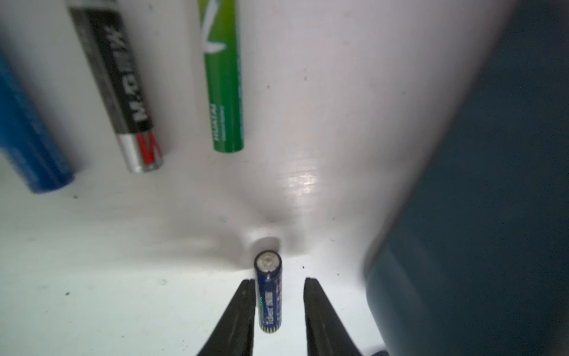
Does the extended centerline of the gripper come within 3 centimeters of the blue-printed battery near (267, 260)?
Yes.
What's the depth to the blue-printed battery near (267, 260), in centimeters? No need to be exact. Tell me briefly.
9 centimeters from the camera.
